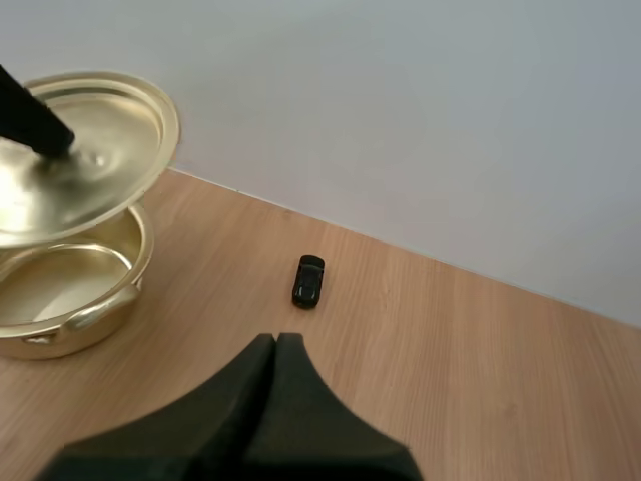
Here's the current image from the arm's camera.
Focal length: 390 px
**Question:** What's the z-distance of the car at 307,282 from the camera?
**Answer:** roughly 0.393 m

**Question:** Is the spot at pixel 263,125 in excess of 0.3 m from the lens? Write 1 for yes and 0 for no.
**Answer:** 1

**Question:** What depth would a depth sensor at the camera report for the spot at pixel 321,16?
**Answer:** roughly 0.332 m

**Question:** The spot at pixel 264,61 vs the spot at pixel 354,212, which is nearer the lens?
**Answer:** the spot at pixel 264,61

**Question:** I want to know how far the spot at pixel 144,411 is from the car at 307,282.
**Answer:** roughly 0.180 m

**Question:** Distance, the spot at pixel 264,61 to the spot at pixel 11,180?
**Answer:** roughly 0.235 m

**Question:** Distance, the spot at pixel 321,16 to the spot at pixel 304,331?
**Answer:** roughly 0.284 m

